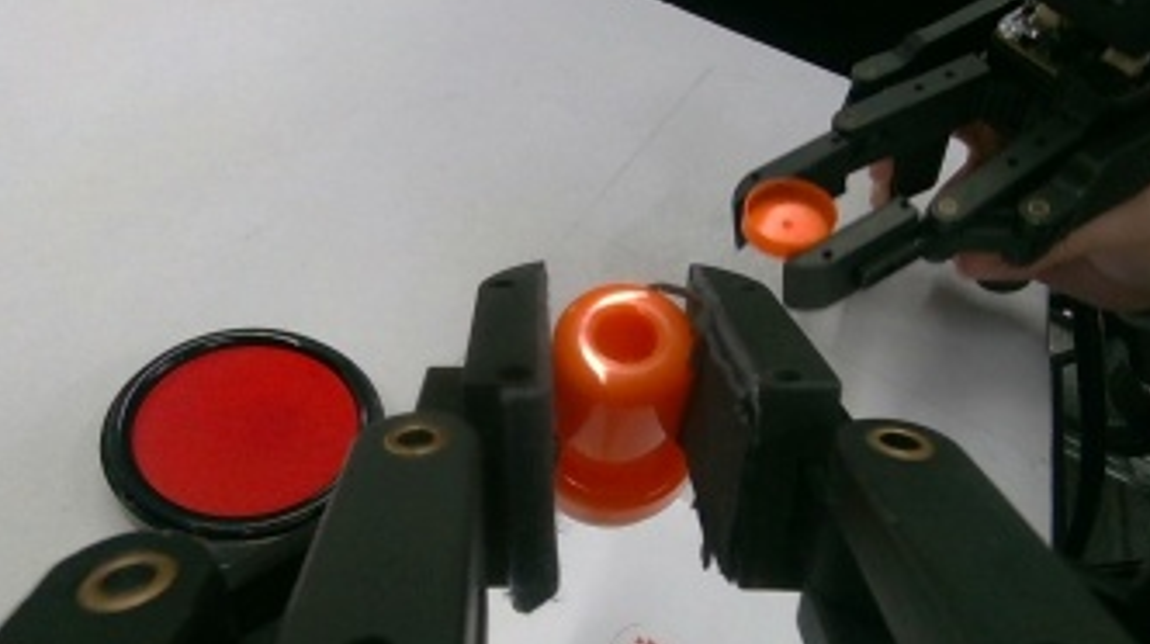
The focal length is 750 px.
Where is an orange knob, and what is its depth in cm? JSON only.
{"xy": [621, 330], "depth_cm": 9.6}
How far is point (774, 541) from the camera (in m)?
0.082
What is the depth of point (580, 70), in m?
0.382
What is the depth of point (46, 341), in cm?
21.1
